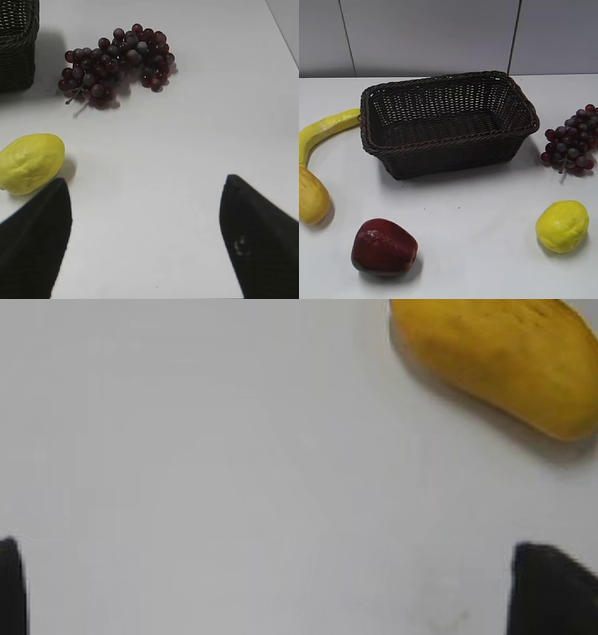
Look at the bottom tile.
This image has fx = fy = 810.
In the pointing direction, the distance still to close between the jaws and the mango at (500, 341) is 237 mm.
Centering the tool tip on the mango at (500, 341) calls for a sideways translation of 104 mm to the right.
